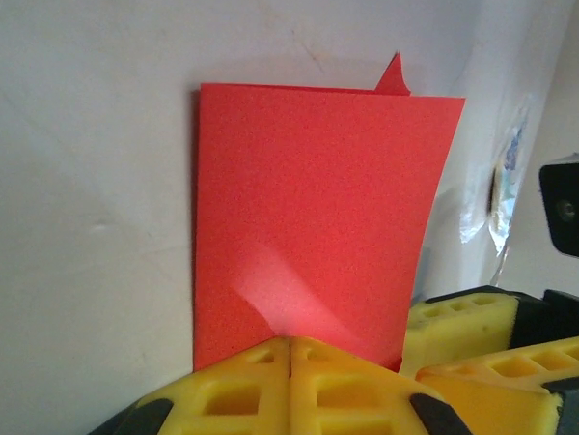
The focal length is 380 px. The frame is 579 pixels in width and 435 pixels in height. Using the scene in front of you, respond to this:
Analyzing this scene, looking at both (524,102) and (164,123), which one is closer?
(164,123)

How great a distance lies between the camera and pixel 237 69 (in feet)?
0.21

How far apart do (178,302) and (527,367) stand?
112 mm

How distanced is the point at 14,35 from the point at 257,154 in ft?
0.13

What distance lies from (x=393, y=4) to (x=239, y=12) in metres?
0.06

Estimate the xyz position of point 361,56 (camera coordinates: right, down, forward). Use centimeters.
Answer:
(1.8, -3.9, 9.3)

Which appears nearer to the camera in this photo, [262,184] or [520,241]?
[262,184]

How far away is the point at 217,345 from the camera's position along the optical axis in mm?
76

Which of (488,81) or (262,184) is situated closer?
(262,184)

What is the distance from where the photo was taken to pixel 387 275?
12.0 centimetres

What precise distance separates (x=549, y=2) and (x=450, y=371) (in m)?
0.33

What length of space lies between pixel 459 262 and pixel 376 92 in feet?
0.73

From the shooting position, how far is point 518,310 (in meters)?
0.17

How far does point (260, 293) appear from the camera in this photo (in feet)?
0.26

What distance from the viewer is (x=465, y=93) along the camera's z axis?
175mm

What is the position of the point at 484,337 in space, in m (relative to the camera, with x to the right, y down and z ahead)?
(0.083, 0.051, 0.162)

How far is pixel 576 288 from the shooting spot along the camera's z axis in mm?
596

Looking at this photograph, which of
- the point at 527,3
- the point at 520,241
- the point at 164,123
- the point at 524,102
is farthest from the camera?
the point at 520,241

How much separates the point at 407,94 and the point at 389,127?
27 mm

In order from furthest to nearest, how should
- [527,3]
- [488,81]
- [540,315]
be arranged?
[527,3] > [488,81] > [540,315]

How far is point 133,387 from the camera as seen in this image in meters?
0.06

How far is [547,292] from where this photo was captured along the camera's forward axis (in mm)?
173

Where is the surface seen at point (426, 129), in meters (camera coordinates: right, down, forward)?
(0.040, -0.026, 0.111)
